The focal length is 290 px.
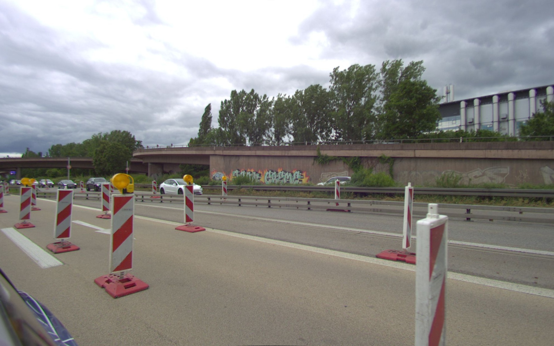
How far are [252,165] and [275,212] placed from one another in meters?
27.5

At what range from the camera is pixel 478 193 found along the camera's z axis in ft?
42.0

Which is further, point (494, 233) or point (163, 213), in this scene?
point (163, 213)

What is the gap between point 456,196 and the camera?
13.7m

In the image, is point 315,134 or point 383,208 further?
point 315,134

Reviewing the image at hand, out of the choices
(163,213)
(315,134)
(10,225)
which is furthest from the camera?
(315,134)

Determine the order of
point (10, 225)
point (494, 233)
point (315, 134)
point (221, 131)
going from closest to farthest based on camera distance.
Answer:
point (494, 233) < point (10, 225) < point (315, 134) < point (221, 131)

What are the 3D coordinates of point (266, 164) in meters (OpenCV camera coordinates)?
(-0.85, -0.99, 38.03)

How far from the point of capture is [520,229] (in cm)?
774

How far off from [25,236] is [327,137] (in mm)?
49477

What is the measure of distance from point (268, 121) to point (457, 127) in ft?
119

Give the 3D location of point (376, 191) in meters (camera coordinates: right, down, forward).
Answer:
(5.75, 1.02, 15.86)

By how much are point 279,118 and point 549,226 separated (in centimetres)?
4604

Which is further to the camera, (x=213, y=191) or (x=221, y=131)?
(x=221, y=131)

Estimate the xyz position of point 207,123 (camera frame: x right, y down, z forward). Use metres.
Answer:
(-17.99, -13.12, 79.70)

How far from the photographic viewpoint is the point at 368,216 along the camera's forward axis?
35.0 ft

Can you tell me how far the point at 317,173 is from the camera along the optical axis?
3269cm

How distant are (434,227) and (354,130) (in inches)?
1636

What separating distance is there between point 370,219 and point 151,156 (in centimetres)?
6172

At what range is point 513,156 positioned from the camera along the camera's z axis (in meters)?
21.1

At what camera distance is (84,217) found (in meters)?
11.4

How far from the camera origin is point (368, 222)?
9262 millimetres

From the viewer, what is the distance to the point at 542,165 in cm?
2039
